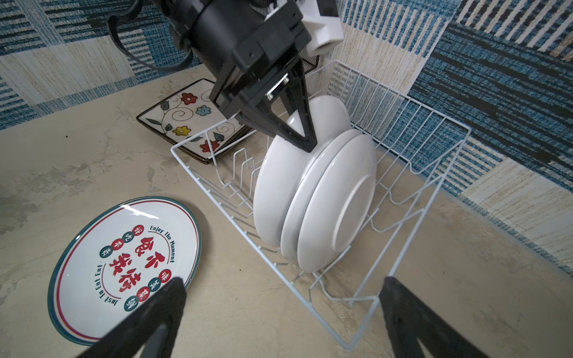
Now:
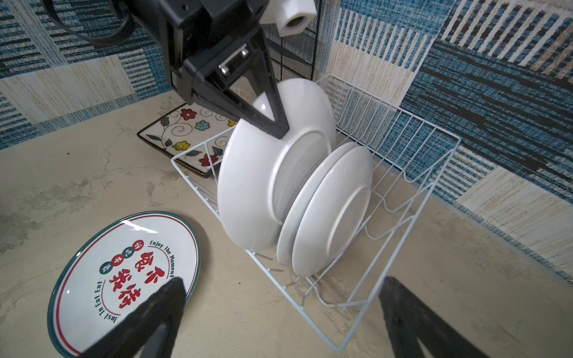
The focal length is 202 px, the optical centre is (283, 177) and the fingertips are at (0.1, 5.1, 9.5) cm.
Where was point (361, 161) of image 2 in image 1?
[365, 152]
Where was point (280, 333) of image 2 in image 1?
[280, 320]
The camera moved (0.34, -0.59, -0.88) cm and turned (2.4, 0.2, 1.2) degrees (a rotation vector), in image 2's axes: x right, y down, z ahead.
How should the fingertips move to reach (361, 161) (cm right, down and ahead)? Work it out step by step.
In image 1: (365, 152)
Lens distortion: small
With the camera's turn undone = (365, 152) rotated by (-2.4, -0.2, -1.2) degrees = (363, 159)
Shift in x = 363 - 361 = 2 px, too small to triangulate
Depth by eye ~ 28.2 cm
Right of the camera ~ 11.0 cm
Down from the camera ~ -2.0 cm
Offset = (right, down, depth) - fingertips = (11.0, -2.0, 28.2) - (0.1, 5.1, 9.5) = (10.9, -7.1, 18.7) cm
Would closing now pinch that exact spot? no
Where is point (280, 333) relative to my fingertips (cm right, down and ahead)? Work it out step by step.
In image 1: (280, 320)
Lens distortion: small
With the camera's turn undone = (280, 320) rotated by (-2.4, -0.2, -1.2) degrees = (282, 333)
Shift in x = 282 - 280 = 2 px, too small to triangulate
Depth by eye ~ 29.9 cm
Right of the camera ~ -0.5 cm
Down from the camera ~ 21.6 cm
Offset = (right, down, depth) - fingertips = (-0.5, 21.6, 29.9) - (0.1, 5.1, 9.5) = (-0.6, 16.5, 20.4) cm
Would closing now pinch that exact spot? no
